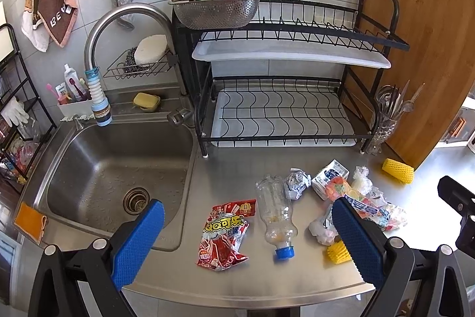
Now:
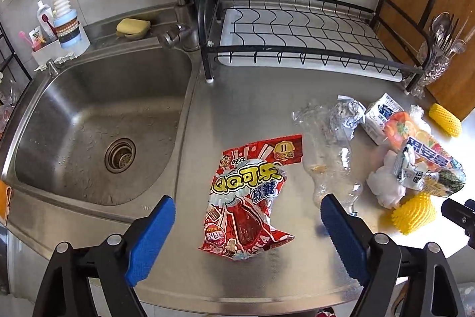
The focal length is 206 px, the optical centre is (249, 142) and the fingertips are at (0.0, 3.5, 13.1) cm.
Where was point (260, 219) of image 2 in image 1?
[230, 247]
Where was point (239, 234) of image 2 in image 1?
[219, 256]
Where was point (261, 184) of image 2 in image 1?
[232, 227]
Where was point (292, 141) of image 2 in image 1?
[250, 203]
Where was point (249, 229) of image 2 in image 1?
[224, 253]
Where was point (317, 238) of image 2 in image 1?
[274, 263]
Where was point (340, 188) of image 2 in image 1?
[284, 232]
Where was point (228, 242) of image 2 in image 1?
[212, 260]
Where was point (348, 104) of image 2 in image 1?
[296, 175]
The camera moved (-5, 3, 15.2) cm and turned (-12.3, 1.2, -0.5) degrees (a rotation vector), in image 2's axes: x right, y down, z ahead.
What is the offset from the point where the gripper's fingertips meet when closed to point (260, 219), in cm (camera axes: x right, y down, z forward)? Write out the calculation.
Match in image 1: (230, 247)
Lens distortion: too large to triangulate
Estimated depth ≈ 18.7 cm
Right of the camera ≈ 1.0 cm
Down from the camera ≈ 7.4 cm
From the fingertips = (right, down, depth) − fingertips = (1.0, 7.4, 18.7) − (0.0, 3.5, 13.1) = (1.0, 3.9, 5.6) cm
Between the fingers? no
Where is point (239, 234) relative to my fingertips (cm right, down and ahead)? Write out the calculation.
Match in image 1: (219, 256)
Lens distortion: too large to triangulate
Estimated depth ≈ 19.7 cm
Right of the camera ≈ -1.1 cm
Down from the camera ≈ 9.5 cm
From the fingertips = (right, down, depth) − fingertips = (-1.1, 9.5, 19.7) − (0.0, 3.5, 13.1) = (-1.1, 6.0, 6.6) cm
Between the fingers? no
